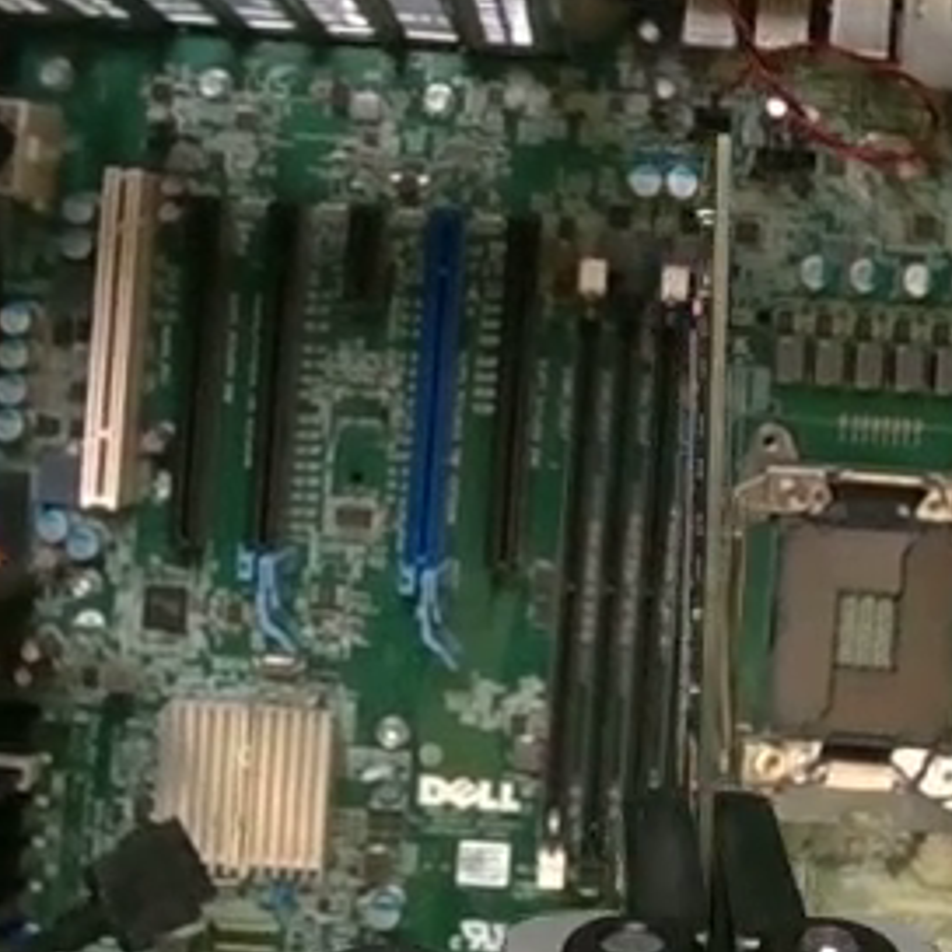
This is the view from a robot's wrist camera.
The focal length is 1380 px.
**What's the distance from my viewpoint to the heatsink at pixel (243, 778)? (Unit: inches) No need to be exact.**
The depth is 14 inches.

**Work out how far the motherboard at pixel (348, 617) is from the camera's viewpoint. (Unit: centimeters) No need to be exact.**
Roughly 36 centimeters.

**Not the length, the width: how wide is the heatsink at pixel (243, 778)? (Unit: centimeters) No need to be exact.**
Maybe 4 centimeters.

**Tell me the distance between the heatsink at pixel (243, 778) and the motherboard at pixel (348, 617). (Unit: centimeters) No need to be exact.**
Somewhere around 5 centimeters.

